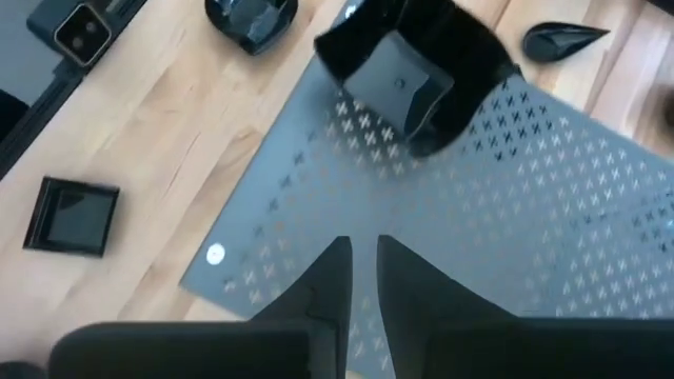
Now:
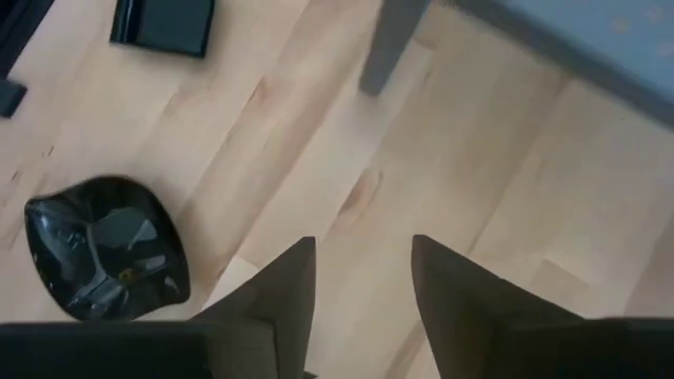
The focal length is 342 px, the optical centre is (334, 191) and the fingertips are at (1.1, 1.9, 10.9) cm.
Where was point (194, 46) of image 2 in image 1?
[96, 241]
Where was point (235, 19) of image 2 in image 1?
[134, 209]
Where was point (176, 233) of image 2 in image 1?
out of view
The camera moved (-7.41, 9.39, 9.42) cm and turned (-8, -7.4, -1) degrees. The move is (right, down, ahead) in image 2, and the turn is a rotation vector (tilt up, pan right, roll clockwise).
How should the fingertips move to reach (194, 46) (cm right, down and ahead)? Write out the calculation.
In image 1: (96, 241)
Lens distortion: small
Without the rotation = (96, 241) rotated by (8, 7.4, 1) degrees = (158, 187)
Parallax in y = 187 - 46 = 141 px
Pixels from centre = 187 - 191 = -4 px
Depth = (focal length * move down - pixels from centre * move ahead) / parallax = (342 * 9.39 - (-4) * 9.42) / 141 = (3211.38 - (-37.68)) / 141 = 3249.06 / 141 = 23.0 cm
Right of the camera = (x - centre x) * depth / focal length = (194 - 334) * 23.0 / 342 = -9.4 cm
Down from the camera = (y - centre y) * depth / focal length = (46 - 191) * 23.0 / 342 = -9.8 cm
Offset = (right, down, depth) - fingertips = (-9.4, -9.8, 23.0) - (1.1, 1.9, 10.9) = (-10.5, -11.7, 12.1) cm
Between the fingers? no
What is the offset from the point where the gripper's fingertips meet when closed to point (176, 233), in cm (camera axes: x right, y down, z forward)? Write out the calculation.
In image 1: out of view, so can't triangulate
Depth by eye ≈ 20.8 cm
Right of the camera = (x - centre x) * depth / focal length = (176 - 334) * 20.8 / 342 = -9.6 cm
Down from the camera = (y - centre y) * depth / focal length = (233 - 191) * 20.8 / 342 = 2.6 cm
Offset = (right, down, depth) - fingertips = (-9.6, 2.6, 20.8) - (1.1, 1.9, 10.9) = (-10.7, 0.7, 9.9) cm
Between the fingers? no
